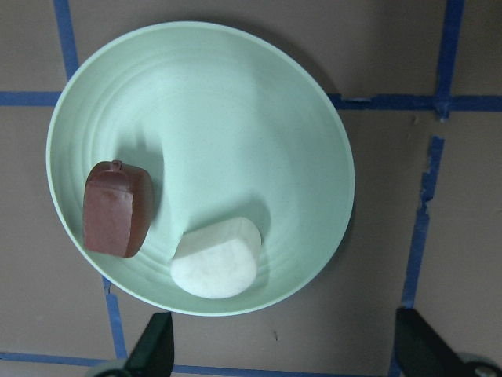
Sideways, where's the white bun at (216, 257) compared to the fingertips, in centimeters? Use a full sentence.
The sideways correction needed to align the end effector with the white bun at (216, 257) is 3.7 cm left.
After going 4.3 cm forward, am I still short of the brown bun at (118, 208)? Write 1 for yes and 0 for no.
1
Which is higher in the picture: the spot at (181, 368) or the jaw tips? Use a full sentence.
The jaw tips are higher in the picture.
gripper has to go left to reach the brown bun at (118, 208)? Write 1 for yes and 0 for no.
1
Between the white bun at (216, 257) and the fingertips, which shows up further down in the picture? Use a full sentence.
The fingertips are further down in the picture.
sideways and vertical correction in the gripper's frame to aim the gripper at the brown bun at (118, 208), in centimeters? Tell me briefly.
You'd move 9.5 cm left and 3.9 cm up.
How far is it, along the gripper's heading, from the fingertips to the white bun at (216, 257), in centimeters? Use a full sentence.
Measured along the approach axis, the fingertips are short of the white bun at (216, 257) by 7.3 cm.
